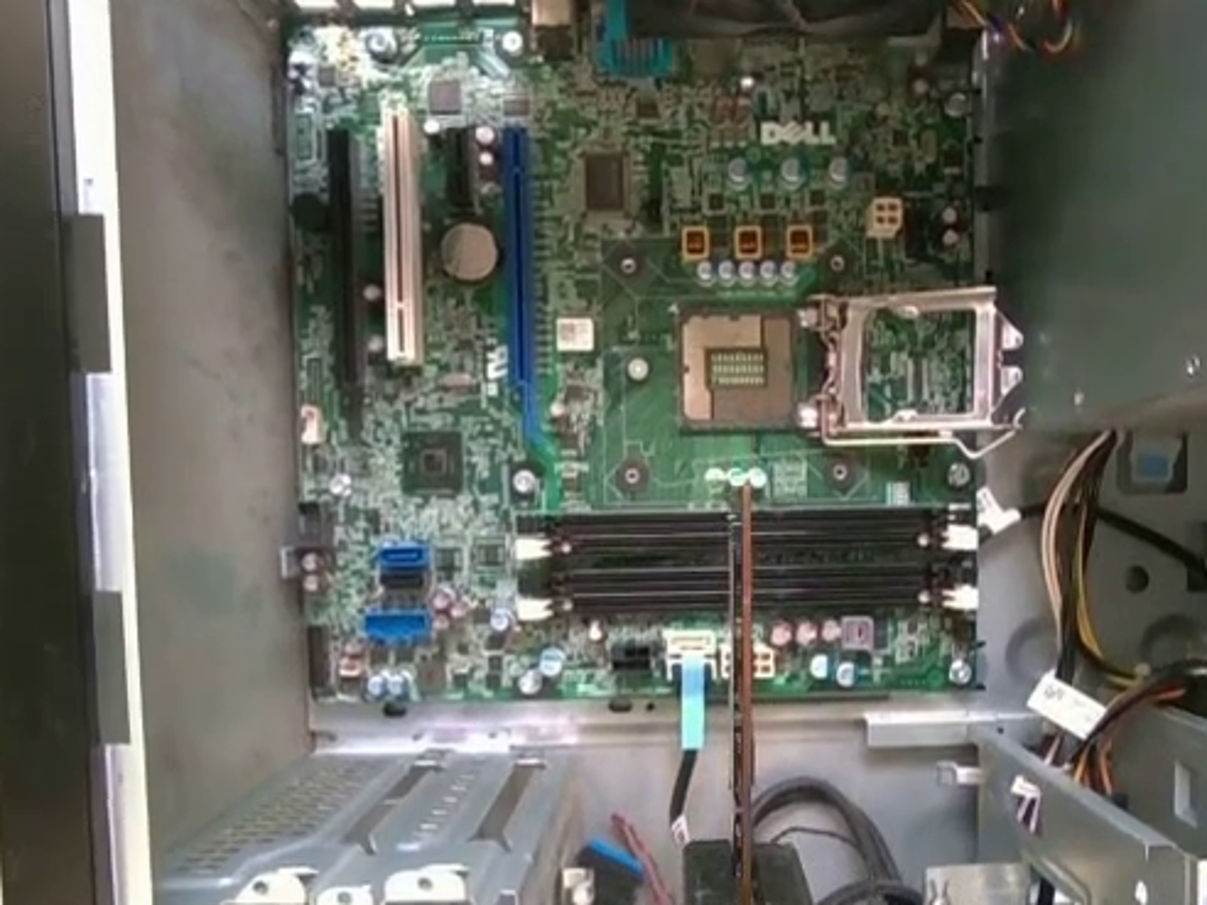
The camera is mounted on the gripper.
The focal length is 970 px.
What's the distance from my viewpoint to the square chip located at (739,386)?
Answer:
Maybe 34.9 cm.
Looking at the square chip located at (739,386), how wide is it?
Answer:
Around 4.0 cm across.
